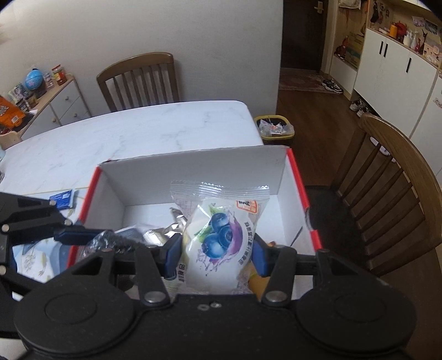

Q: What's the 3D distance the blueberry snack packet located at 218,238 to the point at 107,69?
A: 114.3 cm
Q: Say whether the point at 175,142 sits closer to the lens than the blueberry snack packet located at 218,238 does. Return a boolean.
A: false
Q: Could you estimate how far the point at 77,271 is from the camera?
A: 6.2 cm
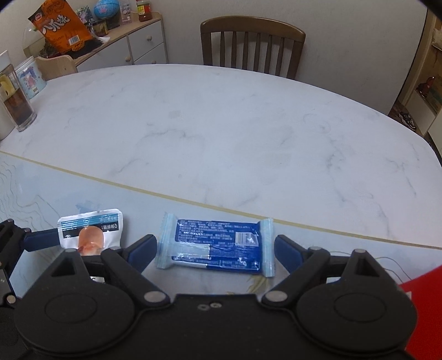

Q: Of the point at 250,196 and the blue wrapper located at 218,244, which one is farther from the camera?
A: the point at 250,196
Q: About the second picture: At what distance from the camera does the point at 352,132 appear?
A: 25.8 cm
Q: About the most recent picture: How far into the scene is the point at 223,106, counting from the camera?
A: 28.1 cm
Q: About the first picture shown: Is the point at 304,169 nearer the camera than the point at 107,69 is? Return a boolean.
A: false
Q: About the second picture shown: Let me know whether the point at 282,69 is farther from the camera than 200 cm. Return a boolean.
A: false
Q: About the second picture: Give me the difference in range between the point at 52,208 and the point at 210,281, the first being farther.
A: 3.4 cm
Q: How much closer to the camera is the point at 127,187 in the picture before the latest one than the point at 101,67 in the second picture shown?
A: 22.1 cm
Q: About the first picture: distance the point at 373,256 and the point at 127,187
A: 72.4 cm
